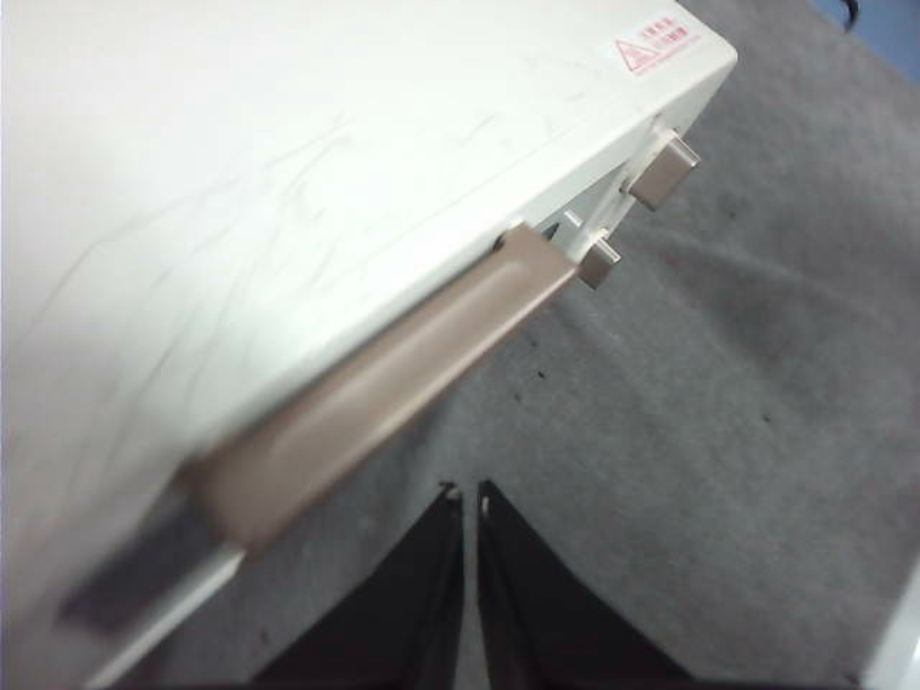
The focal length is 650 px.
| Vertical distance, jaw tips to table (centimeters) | 25 |
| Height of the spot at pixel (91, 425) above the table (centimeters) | 21 |
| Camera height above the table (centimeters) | 37 |
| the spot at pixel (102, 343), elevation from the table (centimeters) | 21 |
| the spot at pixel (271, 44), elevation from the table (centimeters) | 21 |
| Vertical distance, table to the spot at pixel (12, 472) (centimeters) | 21 |
